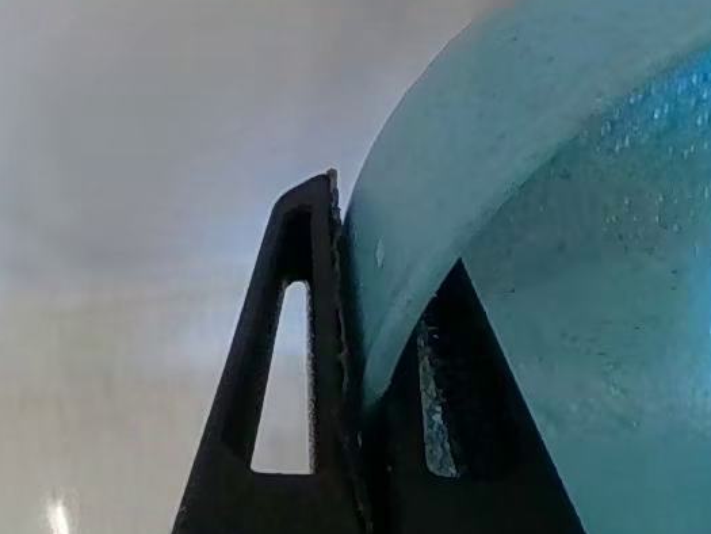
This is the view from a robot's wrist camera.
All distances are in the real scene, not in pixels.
How far do you reckon point column 524, row 294 is from point column 62, row 237? Reply in plain English. Around 24.5 cm.
How far do you reckon point column 710, row 190 is from point column 608, row 380? Reply in plain English. Around 3.7 cm.
How far do you reckon point column 302, row 6 is from point column 49, row 332? Reply in plain English. Around 17.0 cm.
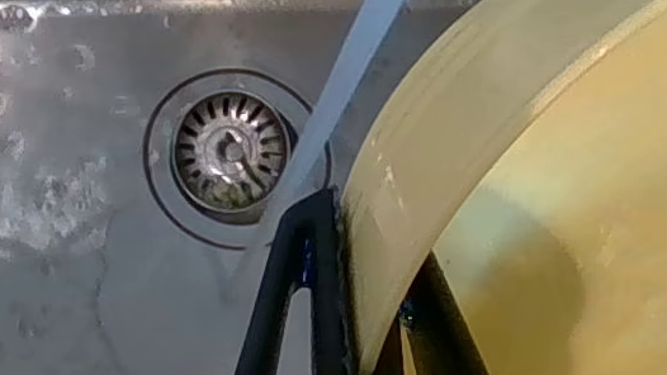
How far do you reckon point column 642, row 148 is from point column 176, row 77? Reply in plain English. Around 36.3 cm.
How far do you reckon point column 237, row 81 is from point column 654, row 189? Reply in plain English. Around 35.9 cm.
How far do you reckon point column 498, row 341 is from point column 55, row 217? Reply in plain English. Around 33.6 cm.
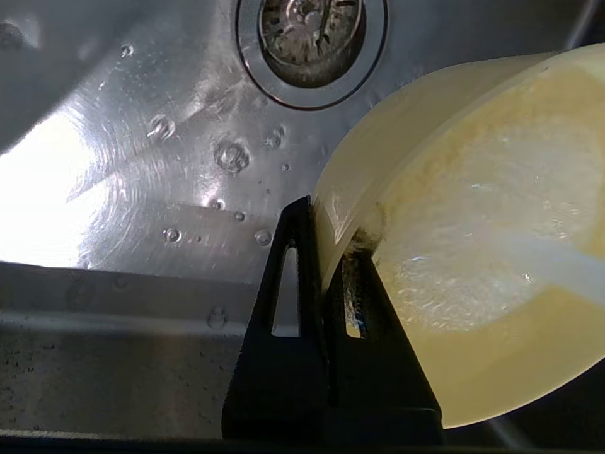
How far do you reckon point column 92, row 202 is from point column 539, row 222? Reply in plain English. Around 25.5 cm.
How far do you reckon point column 504, row 253 is from point column 494, row 279? Reply in plain English. Around 1.1 cm.
How far do you reckon point column 367, row 75 is from point column 113, row 194? Reply in plain English. Around 19.9 cm.
